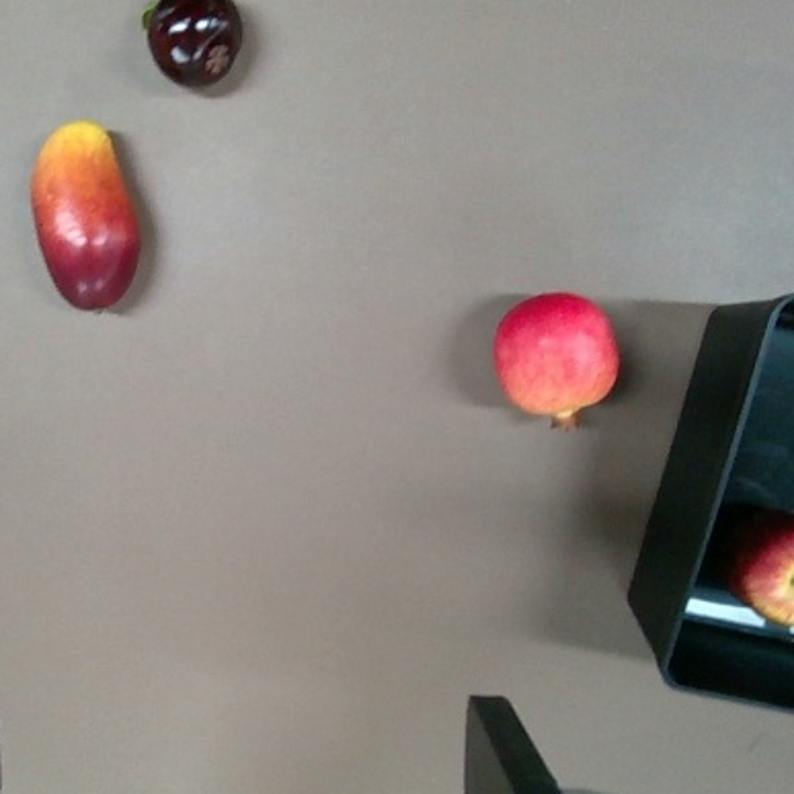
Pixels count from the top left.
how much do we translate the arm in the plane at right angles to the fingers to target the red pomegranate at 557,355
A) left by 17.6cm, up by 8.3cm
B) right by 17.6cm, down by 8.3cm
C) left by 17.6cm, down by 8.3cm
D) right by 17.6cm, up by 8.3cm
D) right by 17.6cm, up by 8.3cm
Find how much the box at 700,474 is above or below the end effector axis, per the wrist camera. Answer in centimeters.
Up by 1.1cm
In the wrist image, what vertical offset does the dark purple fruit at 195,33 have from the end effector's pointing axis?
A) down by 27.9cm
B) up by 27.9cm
B) up by 27.9cm
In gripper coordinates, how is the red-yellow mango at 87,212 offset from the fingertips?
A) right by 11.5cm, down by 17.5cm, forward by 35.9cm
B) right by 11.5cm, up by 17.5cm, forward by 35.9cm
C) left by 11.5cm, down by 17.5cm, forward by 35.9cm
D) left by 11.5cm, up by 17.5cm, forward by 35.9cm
D) left by 11.5cm, up by 17.5cm, forward by 35.9cm
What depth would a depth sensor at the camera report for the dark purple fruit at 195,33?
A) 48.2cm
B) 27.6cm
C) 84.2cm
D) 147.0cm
A) 48.2cm
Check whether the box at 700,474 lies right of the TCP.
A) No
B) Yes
B) Yes
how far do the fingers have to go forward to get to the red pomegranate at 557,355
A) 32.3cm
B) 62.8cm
A) 32.3cm
